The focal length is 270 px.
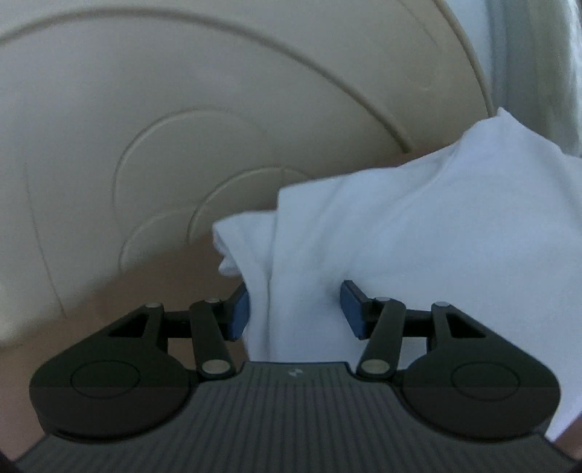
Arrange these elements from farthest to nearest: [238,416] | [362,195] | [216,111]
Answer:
[216,111] → [362,195] → [238,416]

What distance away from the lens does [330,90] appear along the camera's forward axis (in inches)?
10.64

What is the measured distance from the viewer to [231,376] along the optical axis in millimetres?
62

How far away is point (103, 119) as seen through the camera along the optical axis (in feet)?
0.643

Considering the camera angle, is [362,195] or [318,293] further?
[362,195]

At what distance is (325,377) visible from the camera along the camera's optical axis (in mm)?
60

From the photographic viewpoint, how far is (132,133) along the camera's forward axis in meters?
0.219

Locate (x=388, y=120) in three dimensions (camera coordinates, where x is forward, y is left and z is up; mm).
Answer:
(321, -123, 163)

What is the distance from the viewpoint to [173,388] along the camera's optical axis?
0.053 meters

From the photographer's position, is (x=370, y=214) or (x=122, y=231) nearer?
(x=370, y=214)

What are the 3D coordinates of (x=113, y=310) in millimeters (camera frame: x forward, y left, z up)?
(252, 207, -76)

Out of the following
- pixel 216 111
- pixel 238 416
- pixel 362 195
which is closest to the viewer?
pixel 238 416

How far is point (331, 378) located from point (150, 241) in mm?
296

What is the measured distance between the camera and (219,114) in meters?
0.245

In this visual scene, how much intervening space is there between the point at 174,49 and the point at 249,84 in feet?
0.281

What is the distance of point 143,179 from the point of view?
9.86 inches

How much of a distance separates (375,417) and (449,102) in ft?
1.480

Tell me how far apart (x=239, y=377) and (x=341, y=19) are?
1.066 ft

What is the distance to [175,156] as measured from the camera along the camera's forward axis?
0.252 m

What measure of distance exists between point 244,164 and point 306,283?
18.3 centimetres

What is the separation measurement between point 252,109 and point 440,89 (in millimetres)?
285

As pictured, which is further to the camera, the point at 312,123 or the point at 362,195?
the point at 312,123

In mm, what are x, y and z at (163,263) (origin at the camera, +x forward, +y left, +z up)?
(284, 151, -23)
